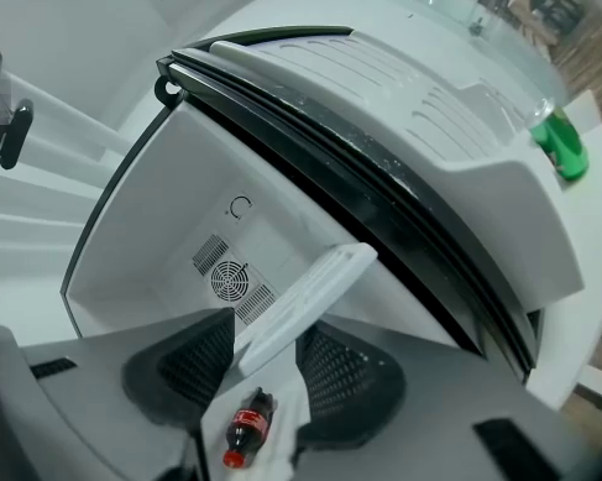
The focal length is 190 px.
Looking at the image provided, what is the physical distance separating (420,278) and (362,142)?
0.089m

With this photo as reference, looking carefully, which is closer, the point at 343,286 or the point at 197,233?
the point at 343,286

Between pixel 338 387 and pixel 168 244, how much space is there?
1.238 feet

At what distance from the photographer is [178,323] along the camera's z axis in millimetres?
66

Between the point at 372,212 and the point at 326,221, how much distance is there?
4.4 cm

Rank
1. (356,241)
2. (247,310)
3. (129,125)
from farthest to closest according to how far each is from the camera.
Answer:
(129,125), (247,310), (356,241)

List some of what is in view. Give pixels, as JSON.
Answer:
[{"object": "shelf", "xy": [302, 304]}]

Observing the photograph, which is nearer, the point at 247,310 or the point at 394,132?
the point at 394,132

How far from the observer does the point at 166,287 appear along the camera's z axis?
1.180 ft

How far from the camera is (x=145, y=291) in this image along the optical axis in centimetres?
32.6

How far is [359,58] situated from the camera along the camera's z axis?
0.638 ft

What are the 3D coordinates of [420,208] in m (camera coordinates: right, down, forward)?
(0.063, -0.015, 0.091)

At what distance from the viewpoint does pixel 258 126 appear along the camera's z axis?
0.358 ft

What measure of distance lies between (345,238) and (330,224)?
0.59 inches

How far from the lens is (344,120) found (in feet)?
0.321

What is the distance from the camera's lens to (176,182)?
0.754ft

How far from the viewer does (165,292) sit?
1.178ft

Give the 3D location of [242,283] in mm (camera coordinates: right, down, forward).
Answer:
(-111, 87, 350)
